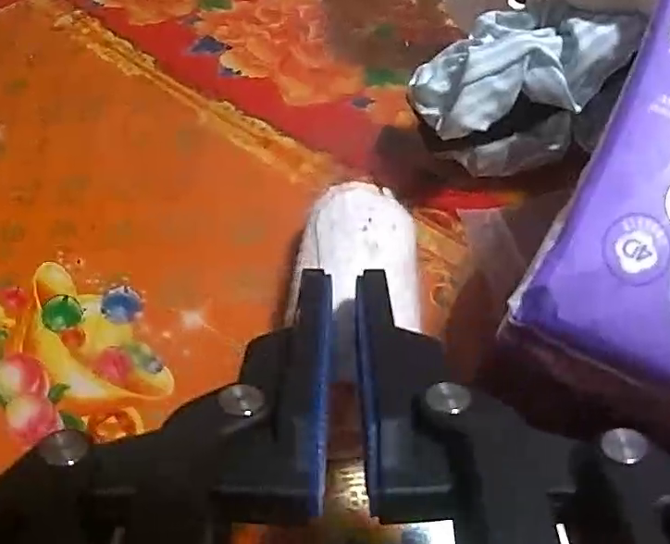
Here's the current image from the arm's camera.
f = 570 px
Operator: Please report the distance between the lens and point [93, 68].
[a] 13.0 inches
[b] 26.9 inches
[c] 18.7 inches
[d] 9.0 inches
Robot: d
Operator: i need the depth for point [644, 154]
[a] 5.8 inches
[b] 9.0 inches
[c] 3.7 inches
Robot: c
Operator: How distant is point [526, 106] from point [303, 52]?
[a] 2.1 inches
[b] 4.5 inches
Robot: b
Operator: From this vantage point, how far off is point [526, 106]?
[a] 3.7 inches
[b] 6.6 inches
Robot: b
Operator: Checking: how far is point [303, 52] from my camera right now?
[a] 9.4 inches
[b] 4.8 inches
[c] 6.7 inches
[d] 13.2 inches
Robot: a
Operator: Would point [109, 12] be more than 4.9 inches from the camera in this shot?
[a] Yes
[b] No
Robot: a
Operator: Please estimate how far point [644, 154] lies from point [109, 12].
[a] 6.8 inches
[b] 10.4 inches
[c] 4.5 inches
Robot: b
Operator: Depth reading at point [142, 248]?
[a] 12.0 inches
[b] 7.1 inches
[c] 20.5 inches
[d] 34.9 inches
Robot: b
